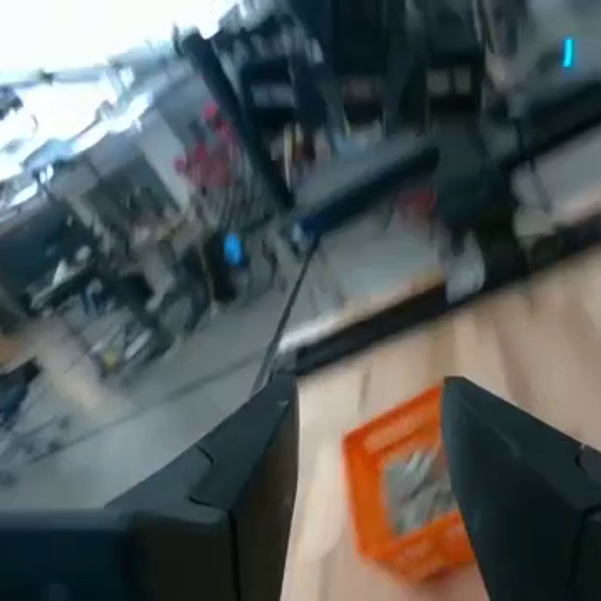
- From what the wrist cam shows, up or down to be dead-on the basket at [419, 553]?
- down
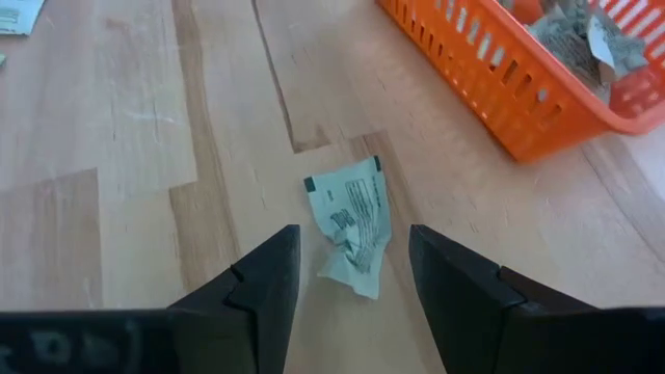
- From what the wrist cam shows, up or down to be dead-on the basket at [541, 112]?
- up
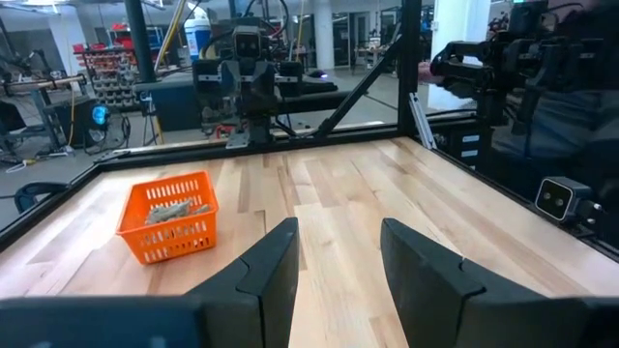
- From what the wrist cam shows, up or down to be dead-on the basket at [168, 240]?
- down
